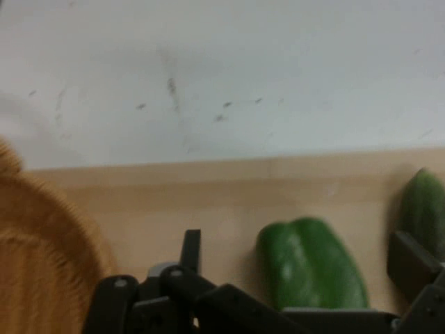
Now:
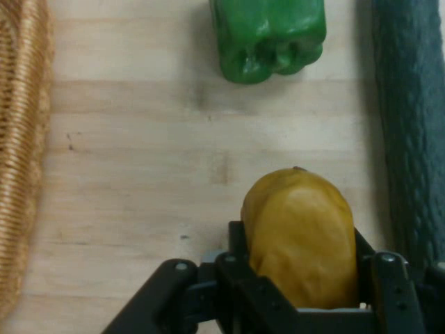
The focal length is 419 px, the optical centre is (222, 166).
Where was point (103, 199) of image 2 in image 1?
out of view
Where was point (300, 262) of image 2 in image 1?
out of view
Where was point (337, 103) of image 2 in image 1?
out of view
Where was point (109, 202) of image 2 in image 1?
out of view
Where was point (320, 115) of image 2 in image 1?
out of view
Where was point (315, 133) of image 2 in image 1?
out of view
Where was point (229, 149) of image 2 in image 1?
out of view
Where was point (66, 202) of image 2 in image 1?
out of view
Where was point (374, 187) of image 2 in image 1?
out of view
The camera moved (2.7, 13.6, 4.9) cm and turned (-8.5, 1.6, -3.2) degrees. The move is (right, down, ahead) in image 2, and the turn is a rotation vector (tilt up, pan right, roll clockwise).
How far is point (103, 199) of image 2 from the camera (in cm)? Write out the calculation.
Match in image 1: out of view, so can't triangulate
Estimated depth ≈ 28.2 cm
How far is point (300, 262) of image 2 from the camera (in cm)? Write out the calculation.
Match in image 1: out of view, so can't triangulate
Estimated depth ≈ 14.2 cm
